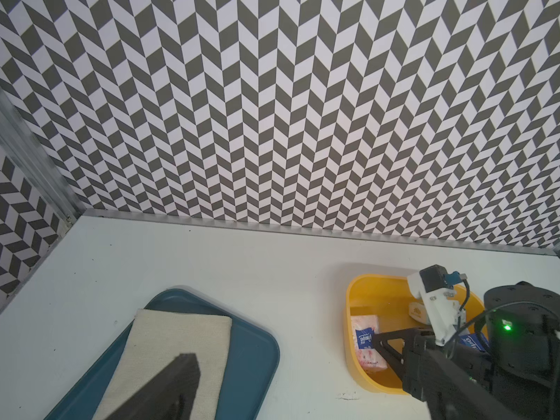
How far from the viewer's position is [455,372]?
2.68 inches

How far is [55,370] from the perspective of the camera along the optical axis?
1.078ft

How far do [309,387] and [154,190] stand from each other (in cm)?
42.8

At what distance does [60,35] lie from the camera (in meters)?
0.32

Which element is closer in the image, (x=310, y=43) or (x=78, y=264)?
(x=310, y=43)

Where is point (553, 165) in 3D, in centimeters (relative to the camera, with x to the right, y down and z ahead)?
(52.9, -8.1, 42.2)

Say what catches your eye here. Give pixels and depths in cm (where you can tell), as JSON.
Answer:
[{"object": "white-pink pocket tissue pack", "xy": [364, 337], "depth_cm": 35.7}, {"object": "beige cloth", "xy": [179, 334], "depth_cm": 34.9}, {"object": "dark-blue pack", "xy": [472, 341]}, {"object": "dark-blue tray", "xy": [251, 349], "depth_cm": 35.7}]

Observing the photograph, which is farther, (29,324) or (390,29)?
(29,324)

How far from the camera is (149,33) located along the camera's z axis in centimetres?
31.1

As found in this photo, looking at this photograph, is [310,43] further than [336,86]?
No

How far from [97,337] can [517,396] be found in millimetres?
515

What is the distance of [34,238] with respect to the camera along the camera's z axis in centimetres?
45.4

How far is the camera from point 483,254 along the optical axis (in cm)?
54.5

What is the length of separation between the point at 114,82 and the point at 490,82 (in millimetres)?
544

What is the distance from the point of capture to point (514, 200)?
0.48 meters

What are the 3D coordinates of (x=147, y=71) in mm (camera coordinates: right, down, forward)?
(-180, -177, 340)

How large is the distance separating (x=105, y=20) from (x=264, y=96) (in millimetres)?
204

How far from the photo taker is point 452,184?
456mm
